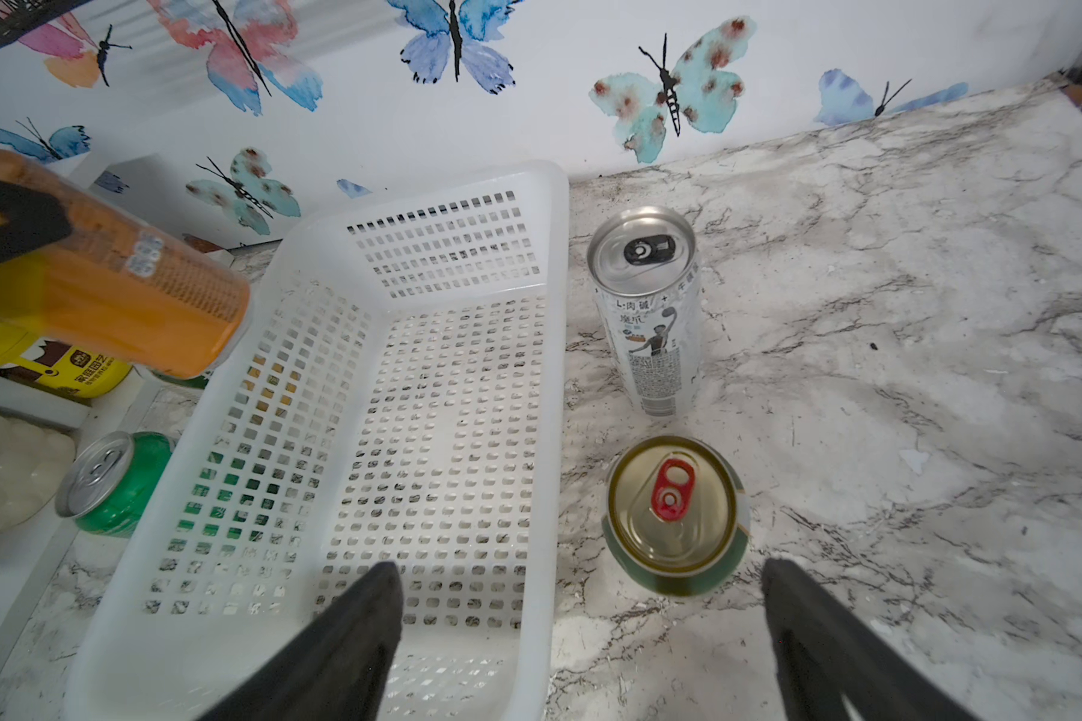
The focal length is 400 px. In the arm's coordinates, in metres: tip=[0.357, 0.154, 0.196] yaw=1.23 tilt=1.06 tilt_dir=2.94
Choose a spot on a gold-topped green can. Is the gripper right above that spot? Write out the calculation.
Gold-topped green can: pixel (675, 515)
Going straight down, the gripper lands at: (648, 620)
Offset right in the image ≈ 0.024 m
Offset up in the image ≈ 0.031 m
Image right, in the arm's axes = (cos(yaw), sin(yaw)) = (cos(1.23), sin(1.23)) = (0.334, 0.942)
Image up, in the arm's axes = (-sin(yaw), cos(yaw)) = (-0.942, 0.334)
Move = offset right * image right + offset up * image up = 0.024 * (0.334, 0.942) + 0.031 * (-0.942, 0.334) = (-0.021, 0.033) m
Goal = tip + move = (0.357, 0.154) + (-0.021, 0.033) = (0.336, 0.187) m
Length of the move = sqrt((-0.021)^2 + 0.033^2) = 0.039 m
Lined up (within 0.02 m)? 0.039 >= 0.02, so no
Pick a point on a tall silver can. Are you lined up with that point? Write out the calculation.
Tall silver can: pixel (648, 313)
Going straight down, the gripper lands at: (648, 620)
Offset right in the image ≈ 0.023 m
Offset up in the image ≈ 0.112 m
Image right, in the arm's axes = (cos(yaw), sin(yaw)) = (cos(1.23), sin(1.23)) = (0.334, 0.942)
Image up, in the arm's axes = (-sin(yaw), cos(yaw)) = (-0.942, 0.334)
Move = offset right * image right + offset up * image up = 0.023 * (0.334, 0.942) + 0.112 * (-0.942, 0.334) = (-0.098, 0.059) m
Goal = tip + move = (0.357, 0.154) + (-0.098, 0.059) = (0.259, 0.213) m
Length of the move = sqrt((-0.098)^2 + 0.059^2) = 0.114 m
Lined up (within 0.02 m)? 0.114 >= 0.02, so no
